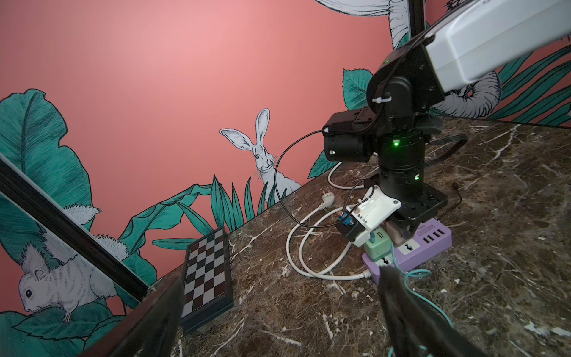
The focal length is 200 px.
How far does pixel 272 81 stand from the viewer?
1.997 ft

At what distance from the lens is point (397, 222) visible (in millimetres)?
299

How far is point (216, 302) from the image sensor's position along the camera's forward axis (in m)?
0.43

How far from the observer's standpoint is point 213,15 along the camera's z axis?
50.9cm

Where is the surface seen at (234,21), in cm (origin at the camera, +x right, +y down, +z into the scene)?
(-12.2, -37.5, 52.9)

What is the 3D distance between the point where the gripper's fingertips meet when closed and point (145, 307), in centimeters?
5.5

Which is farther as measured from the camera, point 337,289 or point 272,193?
point 272,193

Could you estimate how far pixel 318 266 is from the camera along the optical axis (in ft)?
1.46

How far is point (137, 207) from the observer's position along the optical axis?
57.2cm

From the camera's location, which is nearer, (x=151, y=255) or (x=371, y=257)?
(x=371, y=257)

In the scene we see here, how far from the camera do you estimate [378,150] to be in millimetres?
283

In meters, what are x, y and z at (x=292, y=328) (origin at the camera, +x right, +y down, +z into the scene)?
(0.021, 0.267, 0.366)

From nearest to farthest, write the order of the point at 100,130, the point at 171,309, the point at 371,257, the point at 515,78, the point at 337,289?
the point at 171,309 → the point at 371,257 → the point at 337,289 → the point at 100,130 → the point at 515,78

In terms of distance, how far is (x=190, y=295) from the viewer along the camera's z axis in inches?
18.68

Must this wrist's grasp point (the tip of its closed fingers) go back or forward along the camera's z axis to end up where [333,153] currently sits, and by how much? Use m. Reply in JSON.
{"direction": "forward", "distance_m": 0.210}

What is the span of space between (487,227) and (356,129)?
0.33 m

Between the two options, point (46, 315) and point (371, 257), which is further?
point (46, 315)

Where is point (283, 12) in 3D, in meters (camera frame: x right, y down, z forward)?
(0.009, -0.424, 0.565)

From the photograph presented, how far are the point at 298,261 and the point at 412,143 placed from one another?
1.140ft

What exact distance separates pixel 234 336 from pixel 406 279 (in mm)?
341

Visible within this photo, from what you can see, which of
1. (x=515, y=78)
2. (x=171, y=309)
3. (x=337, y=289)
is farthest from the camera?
(x=515, y=78)

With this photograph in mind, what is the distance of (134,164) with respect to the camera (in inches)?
21.25

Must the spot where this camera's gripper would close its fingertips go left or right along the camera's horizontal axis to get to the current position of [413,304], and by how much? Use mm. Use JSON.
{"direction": "right", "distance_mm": 49}

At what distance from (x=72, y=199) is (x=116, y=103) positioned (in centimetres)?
26.0

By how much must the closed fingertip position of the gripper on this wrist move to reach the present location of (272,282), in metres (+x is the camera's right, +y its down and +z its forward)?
(-0.018, 0.184, 0.362)

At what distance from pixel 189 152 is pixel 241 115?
0.18 metres

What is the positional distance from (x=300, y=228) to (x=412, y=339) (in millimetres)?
483
